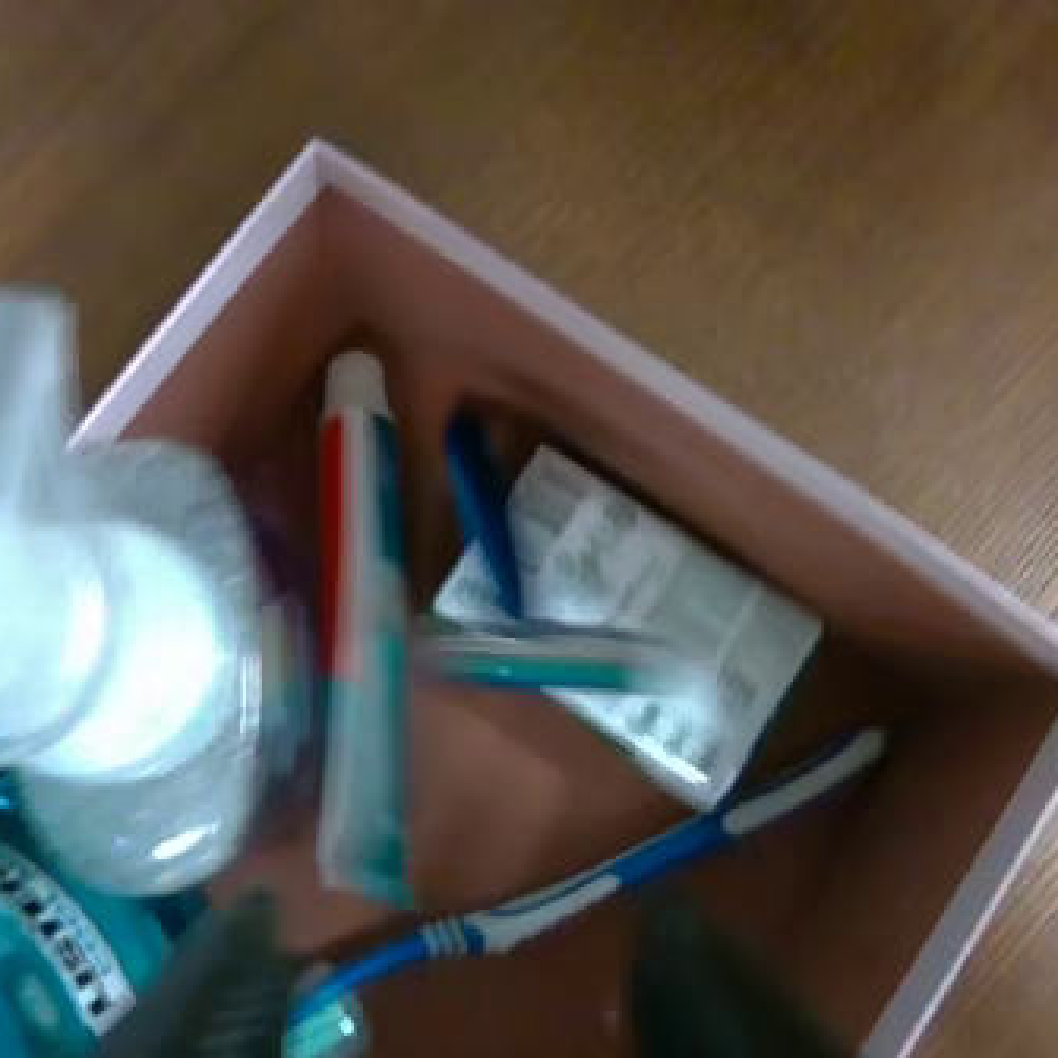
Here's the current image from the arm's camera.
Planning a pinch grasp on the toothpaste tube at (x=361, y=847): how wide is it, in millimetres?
20 millimetres.
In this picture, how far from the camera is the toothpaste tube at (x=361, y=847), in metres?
0.234 metres.
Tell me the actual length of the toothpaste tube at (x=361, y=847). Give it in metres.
0.142 metres.
